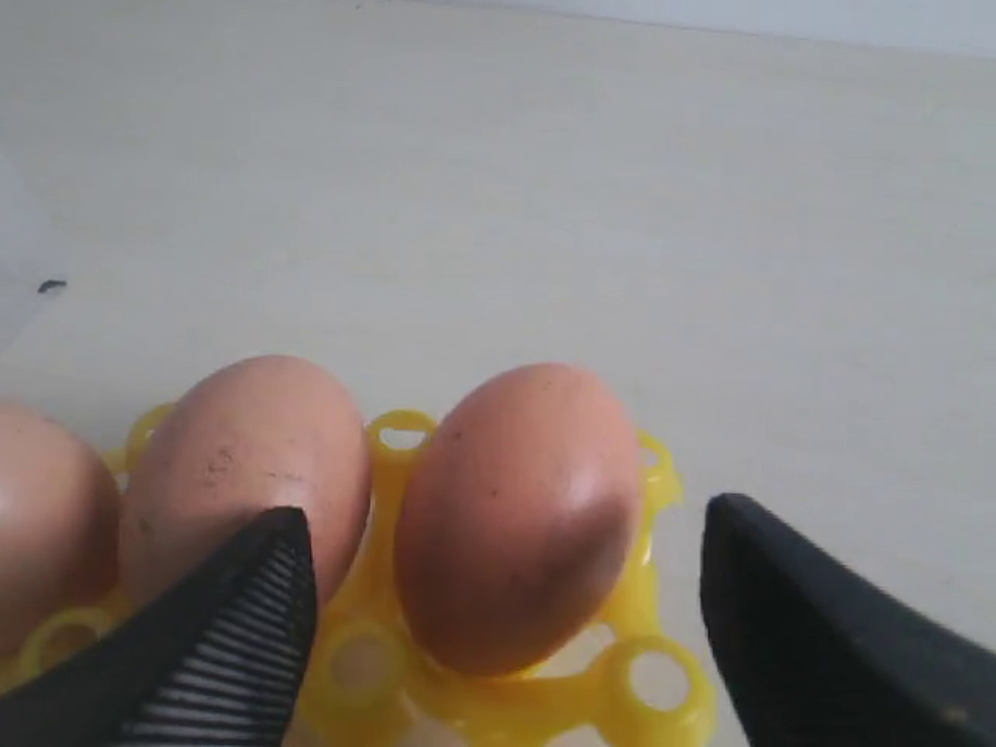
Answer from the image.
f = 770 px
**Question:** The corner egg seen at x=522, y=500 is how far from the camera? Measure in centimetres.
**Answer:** roughly 12.2 centimetres

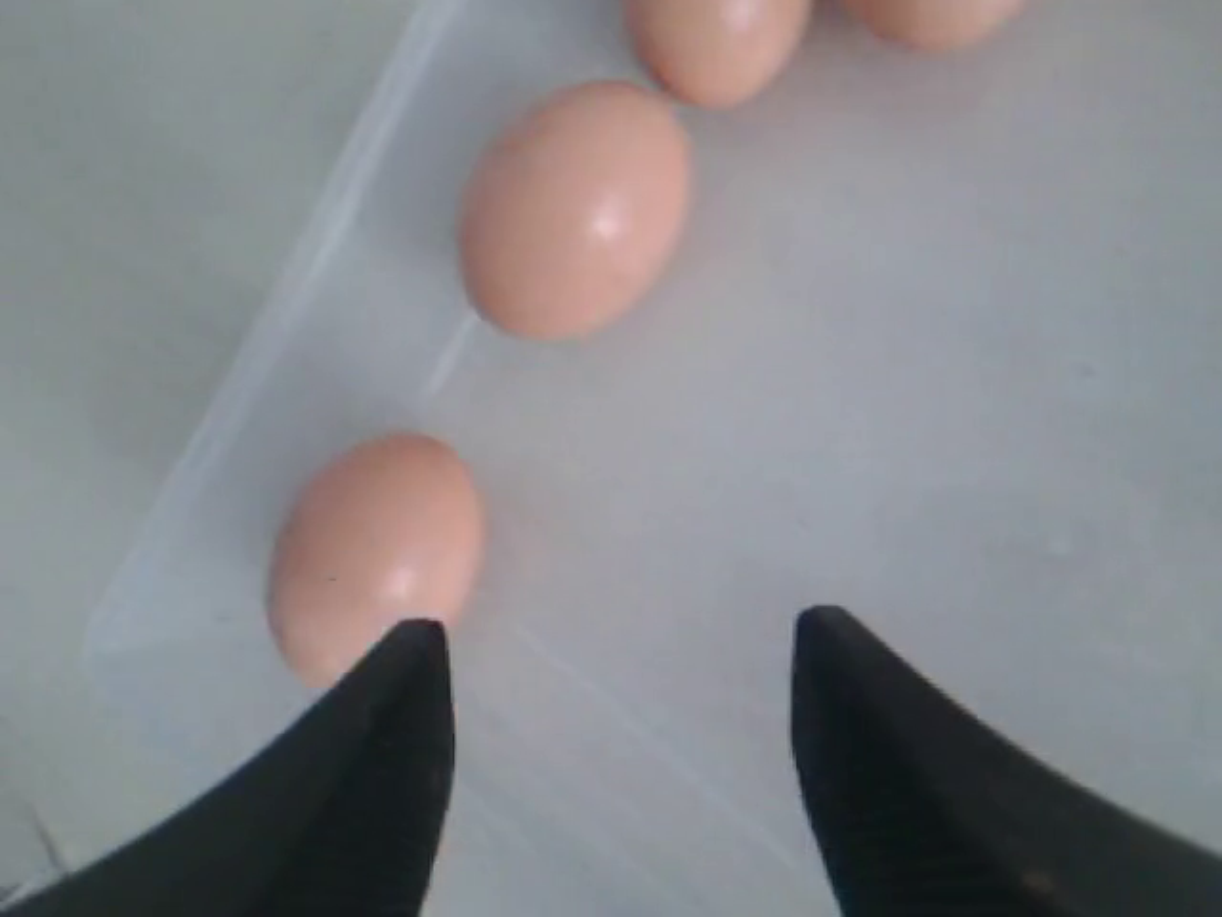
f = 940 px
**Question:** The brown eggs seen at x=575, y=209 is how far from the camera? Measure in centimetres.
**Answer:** roughly 18.4 centimetres

